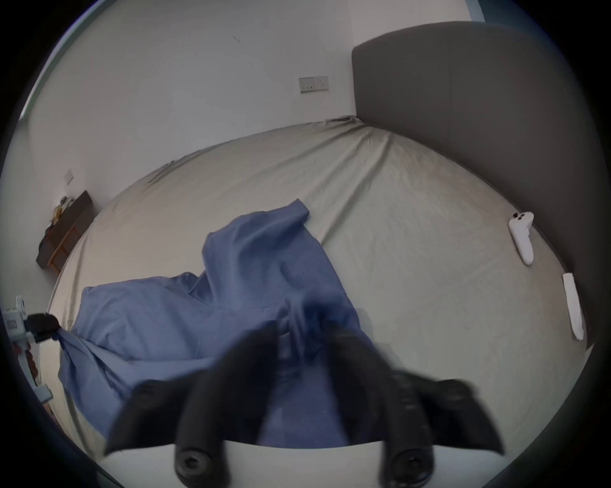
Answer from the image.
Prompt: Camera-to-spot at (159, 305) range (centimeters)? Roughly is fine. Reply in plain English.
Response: The range from the camera to the spot at (159, 305) is 21 centimetres.

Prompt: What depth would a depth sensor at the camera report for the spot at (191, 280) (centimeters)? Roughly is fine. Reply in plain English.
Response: The depth of the spot at (191, 280) is 24 centimetres.

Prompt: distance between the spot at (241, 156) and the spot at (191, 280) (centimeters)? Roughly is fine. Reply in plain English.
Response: The distance from the spot at (241, 156) to the spot at (191, 280) is 53 centimetres.

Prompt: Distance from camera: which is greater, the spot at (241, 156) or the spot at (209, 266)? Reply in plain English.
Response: Between the spot at (241, 156) and the spot at (209, 266), the object deeper in the scene is the spot at (241, 156).

